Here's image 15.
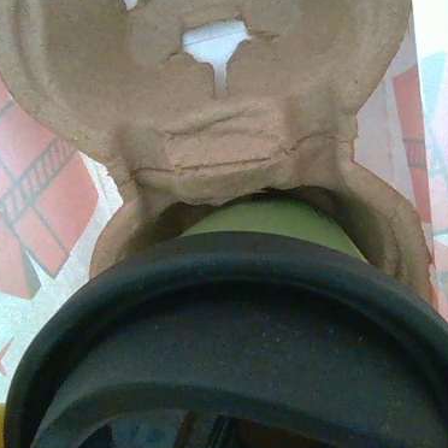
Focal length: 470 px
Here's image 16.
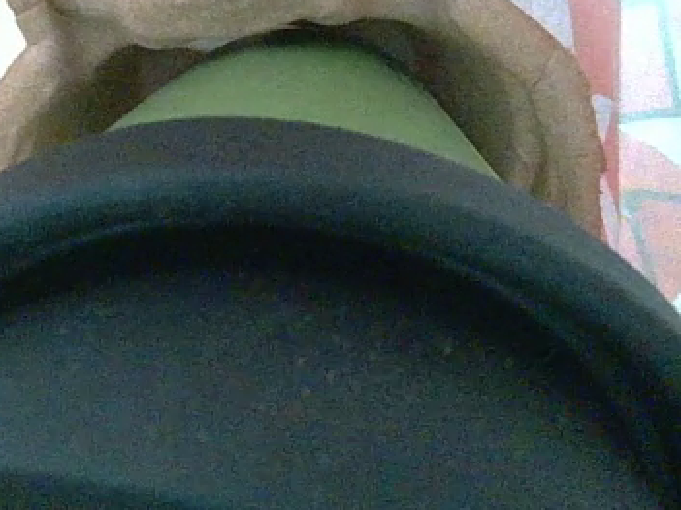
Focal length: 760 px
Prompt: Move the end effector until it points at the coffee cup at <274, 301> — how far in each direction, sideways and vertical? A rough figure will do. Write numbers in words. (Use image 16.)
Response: Right: zero centimetres, up: four centimetres.

